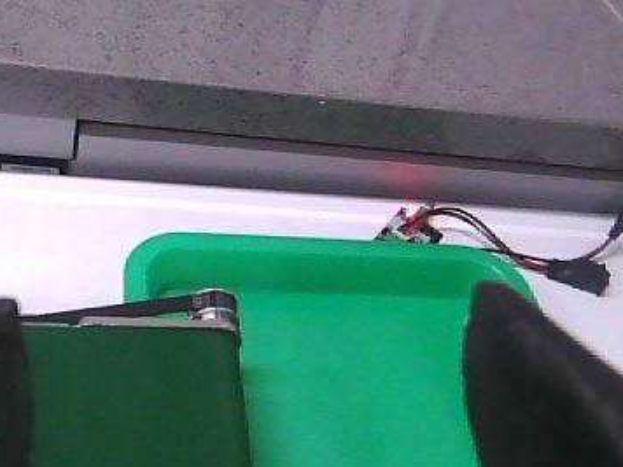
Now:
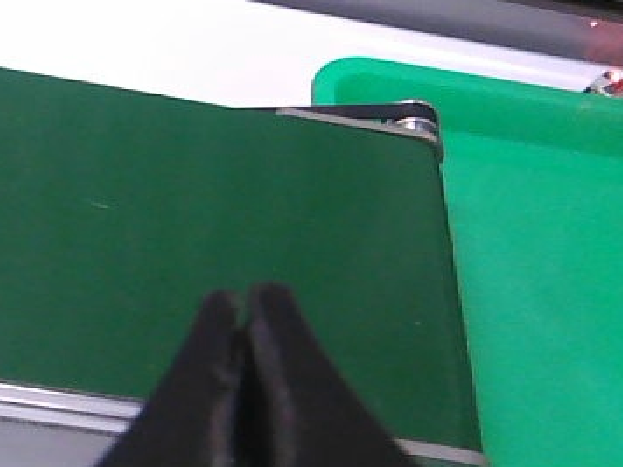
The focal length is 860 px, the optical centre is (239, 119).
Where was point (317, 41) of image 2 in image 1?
[134, 211]
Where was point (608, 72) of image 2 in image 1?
[403, 209]
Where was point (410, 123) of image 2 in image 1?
[209, 313]
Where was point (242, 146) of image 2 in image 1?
[43, 367]
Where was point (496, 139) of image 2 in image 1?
[303, 294]
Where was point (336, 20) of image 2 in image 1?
[152, 186]
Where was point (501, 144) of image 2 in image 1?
[308, 298]
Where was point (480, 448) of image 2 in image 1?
out of view
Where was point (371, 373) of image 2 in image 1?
out of view
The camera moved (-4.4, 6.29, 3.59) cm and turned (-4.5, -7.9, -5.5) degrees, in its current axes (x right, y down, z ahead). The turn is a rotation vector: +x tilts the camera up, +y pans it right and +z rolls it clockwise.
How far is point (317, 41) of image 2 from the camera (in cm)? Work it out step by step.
Same point in image 1: (134, 211)
Lens distortion: small
With the camera's turn undone = (134, 211) rotated by (4.5, 7.9, 5.5) degrees = (248, 138)
Parallax in y = 138 − 41 = 97 px
Pixels from centre = 138 − 119 = 19 px
Depth = (focal length × move down − pixels from centre × move ahead) / parallax = (860 × 6.29 − 19 × 3.59) / 97 = (5409.4 − 68.21) / 97 = 5341.19 / 97 = 55.1 cm
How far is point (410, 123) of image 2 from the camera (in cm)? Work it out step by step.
Same point in image 1: (209, 313)
Lens distortion: small
With the camera's turn undone = (209, 313) rotated by (4.5, 7.9, 5.5) degrees = (312, 246)
Parallax in y = 246 − 123 = 123 px
Pixels from centre = 246 − 119 = 127 px
Depth = (focal length × move down − pixels from centre × move ahead) / parallax = (860 × 6.29 − 127 × 3.59) / 123 = (5409.4 − 455.93) / 123 = 4953.47 / 123 = 40.3 cm
